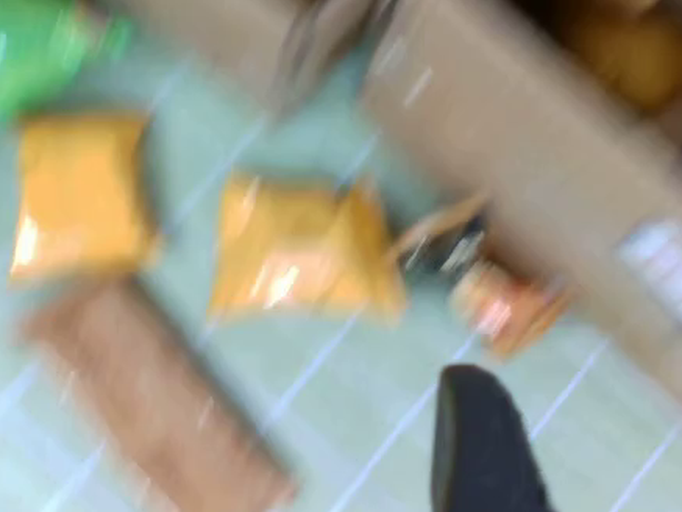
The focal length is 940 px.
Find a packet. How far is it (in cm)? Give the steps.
Position in the image: (298, 245)
Opposite edges: (219, 247), (389, 247)
Size in the image = 389 − 219 = 170 px
True size ≈ 8.0 cm
Distance from the camera = focal length × true size / size in the image = 940 × 8.0 / 170 = 44.2 cm
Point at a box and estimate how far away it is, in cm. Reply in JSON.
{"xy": [486, 103], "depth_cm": 31.9}
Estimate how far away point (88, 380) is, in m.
0.428
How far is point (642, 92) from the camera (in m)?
0.438
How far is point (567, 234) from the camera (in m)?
0.358
